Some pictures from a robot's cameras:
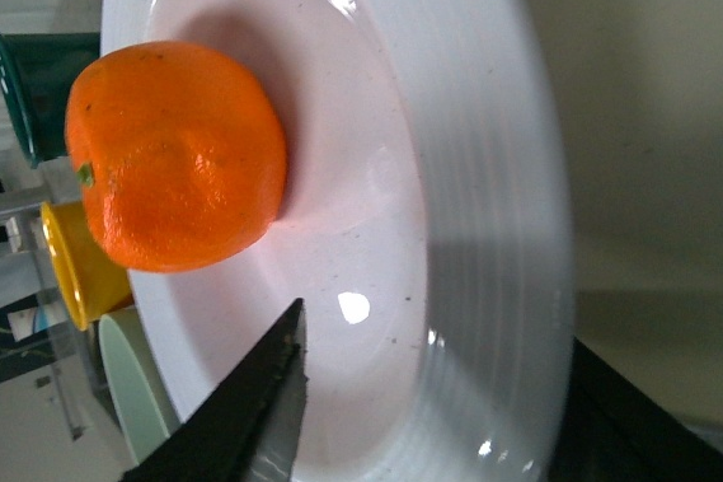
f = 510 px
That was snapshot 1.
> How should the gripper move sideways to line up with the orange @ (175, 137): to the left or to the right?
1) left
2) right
1) left
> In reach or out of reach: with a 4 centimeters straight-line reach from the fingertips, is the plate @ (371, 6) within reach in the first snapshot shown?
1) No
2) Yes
1) No
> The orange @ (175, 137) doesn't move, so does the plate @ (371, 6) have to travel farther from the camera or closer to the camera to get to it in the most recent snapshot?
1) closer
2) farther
2) farther
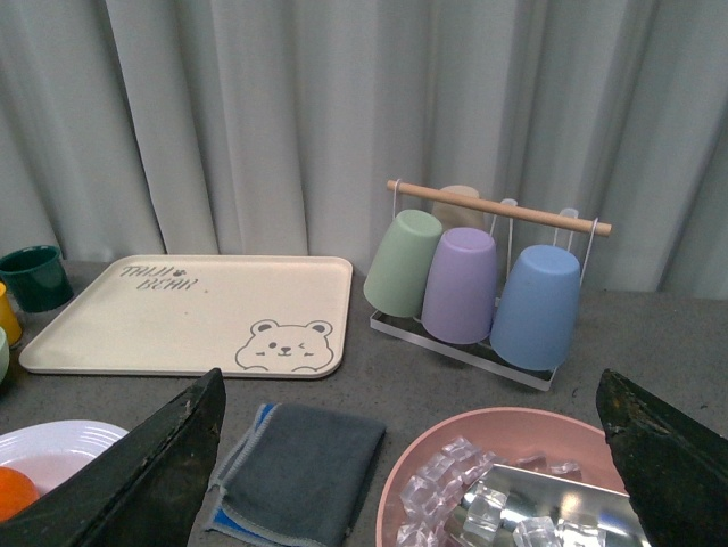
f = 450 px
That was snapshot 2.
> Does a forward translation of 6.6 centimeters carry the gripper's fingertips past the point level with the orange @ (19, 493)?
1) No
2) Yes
1) No
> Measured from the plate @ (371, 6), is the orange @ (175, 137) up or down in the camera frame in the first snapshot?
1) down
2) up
1) down
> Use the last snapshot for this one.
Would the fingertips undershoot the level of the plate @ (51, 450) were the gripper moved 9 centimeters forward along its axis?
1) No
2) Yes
2) Yes
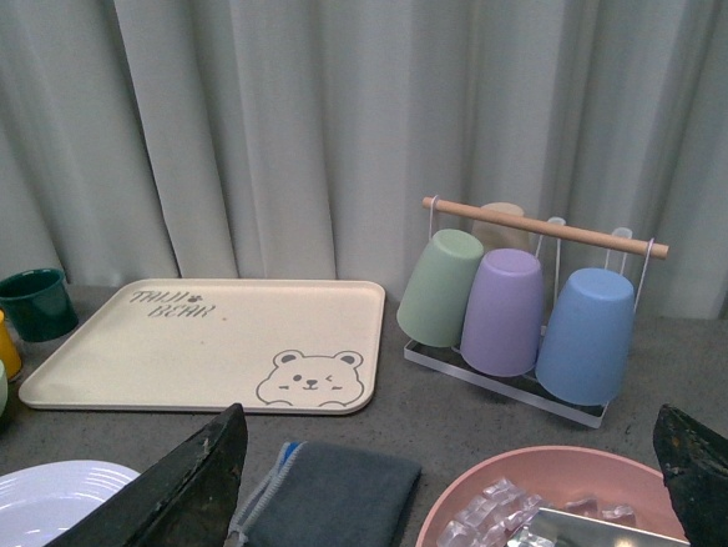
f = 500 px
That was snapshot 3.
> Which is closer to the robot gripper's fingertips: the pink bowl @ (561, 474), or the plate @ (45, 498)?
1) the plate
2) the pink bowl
2) the pink bowl
